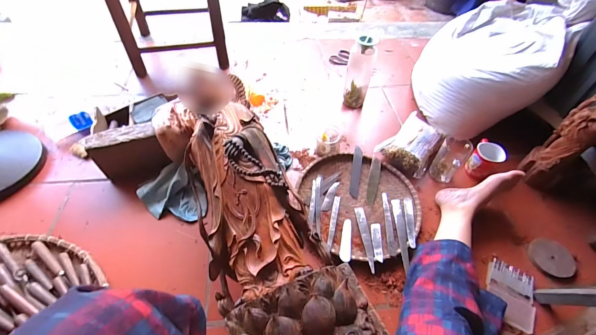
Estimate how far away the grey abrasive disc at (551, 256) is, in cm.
70.6
